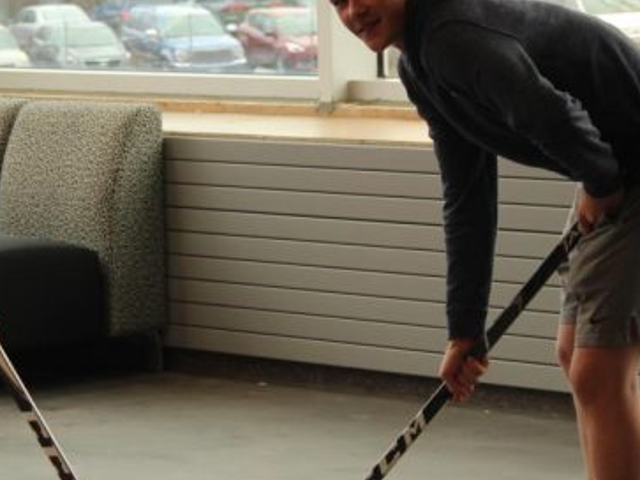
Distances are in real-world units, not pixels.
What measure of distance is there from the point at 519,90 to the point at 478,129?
8.7 inches

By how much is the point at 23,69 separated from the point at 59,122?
1.41 m

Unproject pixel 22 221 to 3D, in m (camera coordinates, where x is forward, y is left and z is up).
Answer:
(7.35, 1.01, 0.06)

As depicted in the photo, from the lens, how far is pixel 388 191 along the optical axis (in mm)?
6549

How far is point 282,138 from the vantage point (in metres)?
6.85

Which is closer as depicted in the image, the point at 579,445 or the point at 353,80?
the point at 579,445

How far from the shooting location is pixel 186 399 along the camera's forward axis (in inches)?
265

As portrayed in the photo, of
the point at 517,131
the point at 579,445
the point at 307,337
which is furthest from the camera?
the point at 307,337

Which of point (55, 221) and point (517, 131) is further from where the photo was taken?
point (55, 221)

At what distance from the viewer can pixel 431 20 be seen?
12.2 ft

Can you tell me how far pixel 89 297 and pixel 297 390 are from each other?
2.49ft

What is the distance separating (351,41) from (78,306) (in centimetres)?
136

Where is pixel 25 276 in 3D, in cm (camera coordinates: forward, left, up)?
(690, 94, -11)

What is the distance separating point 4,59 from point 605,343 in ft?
17.3

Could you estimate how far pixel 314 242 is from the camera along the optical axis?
22.3 feet

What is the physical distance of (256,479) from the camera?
5536 mm

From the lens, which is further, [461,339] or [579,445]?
[579,445]

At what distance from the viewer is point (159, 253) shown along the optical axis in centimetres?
720

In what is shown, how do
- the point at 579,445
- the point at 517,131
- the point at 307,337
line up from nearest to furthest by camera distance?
the point at 517,131 < the point at 579,445 < the point at 307,337

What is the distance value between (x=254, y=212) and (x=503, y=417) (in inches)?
46.2

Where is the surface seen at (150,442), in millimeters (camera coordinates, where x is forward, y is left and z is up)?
(6047, 470, -562)

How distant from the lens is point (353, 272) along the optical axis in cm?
669

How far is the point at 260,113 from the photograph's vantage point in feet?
25.1
